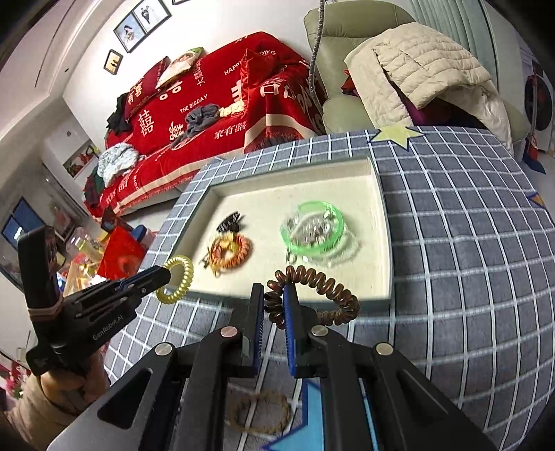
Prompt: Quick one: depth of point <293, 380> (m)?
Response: Around 0.167m

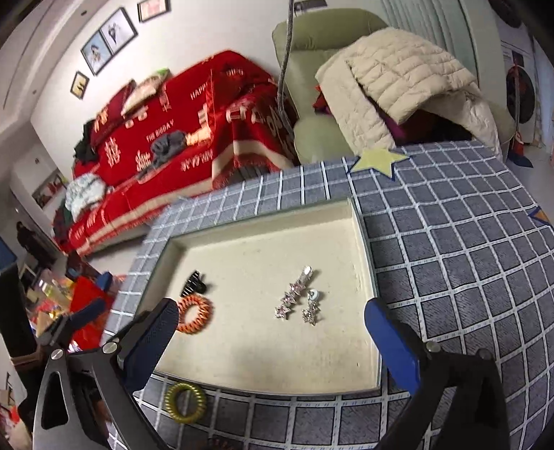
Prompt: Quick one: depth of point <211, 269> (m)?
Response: Around 0.297m

